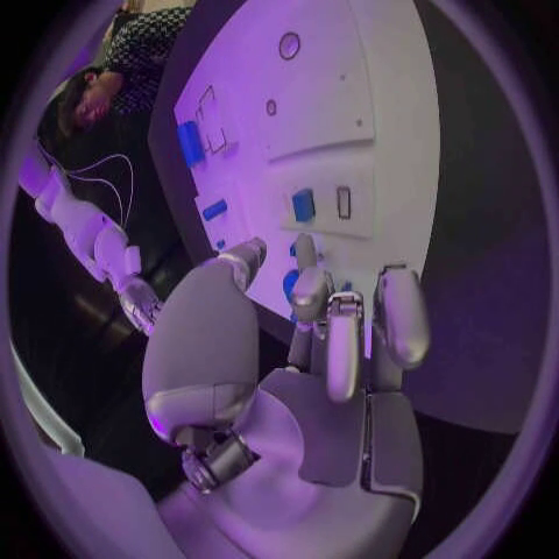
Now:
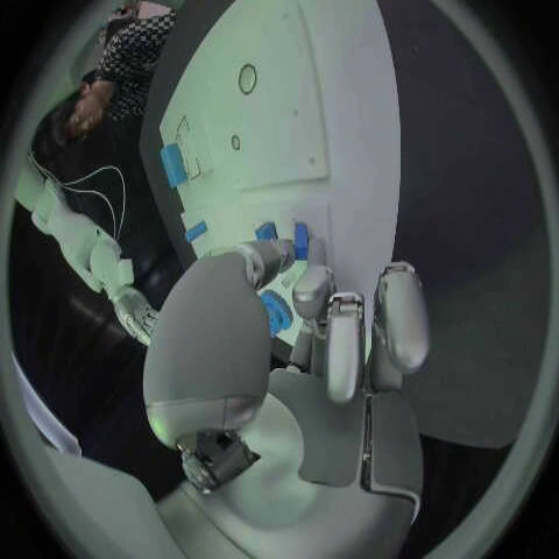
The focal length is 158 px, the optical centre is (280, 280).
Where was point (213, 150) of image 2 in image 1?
[241, 120]
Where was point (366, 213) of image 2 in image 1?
[409, 177]
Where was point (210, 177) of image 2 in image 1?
[234, 150]
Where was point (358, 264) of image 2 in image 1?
[400, 230]
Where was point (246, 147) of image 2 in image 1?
[282, 112]
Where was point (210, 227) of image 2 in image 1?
[230, 205]
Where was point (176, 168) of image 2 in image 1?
[194, 146]
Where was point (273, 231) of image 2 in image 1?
[309, 198]
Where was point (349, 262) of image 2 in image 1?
[391, 228]
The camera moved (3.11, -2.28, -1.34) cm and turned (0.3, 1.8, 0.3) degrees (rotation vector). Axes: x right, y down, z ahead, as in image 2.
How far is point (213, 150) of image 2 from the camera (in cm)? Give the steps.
Match in image 1: (241, 120)
Lens distortion: too large to triangulate
Estimated depth ≈ 15.9 cm
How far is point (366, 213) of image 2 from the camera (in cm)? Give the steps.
Match in image 1: (409, 177)
Lens distortion: too large to triangulate
Estimated depth ≈ 10.2 cm
